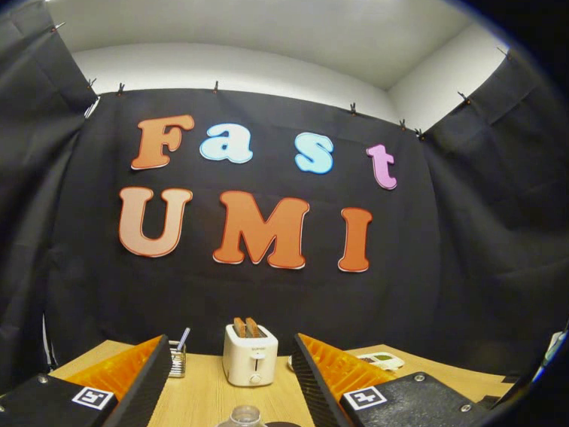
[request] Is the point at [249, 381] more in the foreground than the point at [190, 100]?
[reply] yes
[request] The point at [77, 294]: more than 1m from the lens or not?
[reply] no
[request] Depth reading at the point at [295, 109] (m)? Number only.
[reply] 1.205
